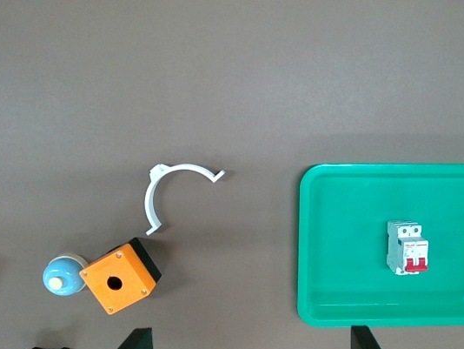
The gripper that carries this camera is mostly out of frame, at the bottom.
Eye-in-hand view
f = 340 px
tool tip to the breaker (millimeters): 369
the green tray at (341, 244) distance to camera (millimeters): 539
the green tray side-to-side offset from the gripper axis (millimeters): right by 123
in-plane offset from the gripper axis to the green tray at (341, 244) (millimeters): right by 123, down by 38
